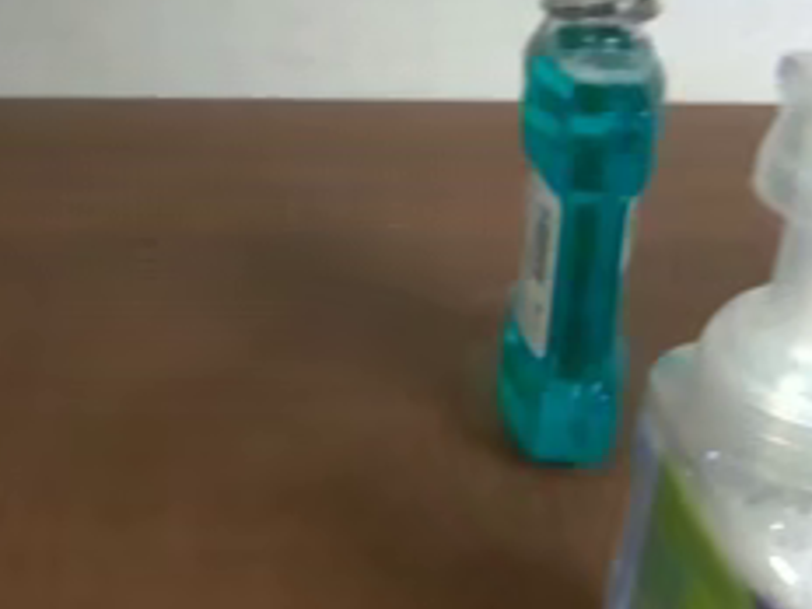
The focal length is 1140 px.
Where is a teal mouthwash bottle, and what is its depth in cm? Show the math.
Location: (593, 64)
Edge pixels: (533, 169), (645, 179)
Apparent size = √((645 − 533)² + (179 − 169)²) = 112 px
True size ≈ 3.1 cm
Distance = focal length × true size / apparent size = 1140 × 3.1 / 112 = 31.6 cm
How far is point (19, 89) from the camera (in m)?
0.634
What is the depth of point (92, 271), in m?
0.470
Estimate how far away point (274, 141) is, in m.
0.575
